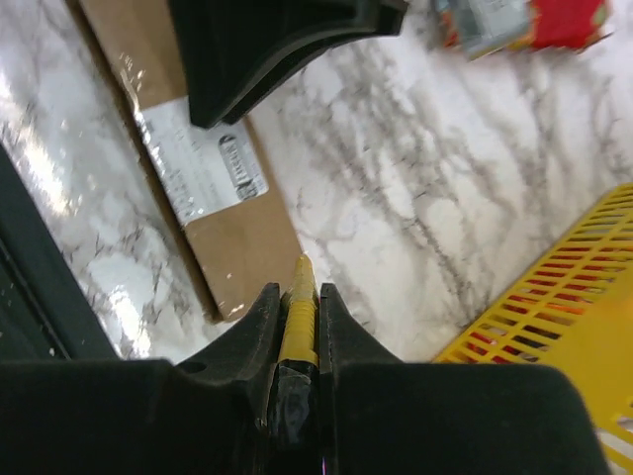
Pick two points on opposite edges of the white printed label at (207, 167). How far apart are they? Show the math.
Real span ≈ 7.4 cm
Endpoints: (181, 99), (223, 208)
Apparent span = sqrt((223 - 181)^2 + (208 - 99)^2) = 117 px
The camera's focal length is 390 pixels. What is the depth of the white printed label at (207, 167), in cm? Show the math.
Distance from the camera = focal length * real span / apparent span = 390 * 7.4 / 117 = 24.7 cm
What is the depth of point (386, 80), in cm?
37.7
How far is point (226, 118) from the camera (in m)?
0.251
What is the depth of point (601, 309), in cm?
32.4
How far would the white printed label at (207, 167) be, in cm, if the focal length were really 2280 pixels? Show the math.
Distance from the camera = focal length * real span / apparent span = 2280 * 7.4 / 117 = 144.2 cm
